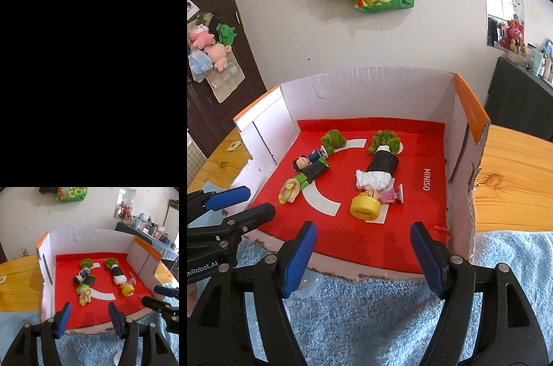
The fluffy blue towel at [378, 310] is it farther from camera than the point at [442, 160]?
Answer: No.
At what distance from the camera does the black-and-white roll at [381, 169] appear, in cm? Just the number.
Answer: 20
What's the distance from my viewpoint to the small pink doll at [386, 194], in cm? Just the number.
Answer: 18
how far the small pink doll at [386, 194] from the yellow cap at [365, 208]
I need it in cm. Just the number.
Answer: 3
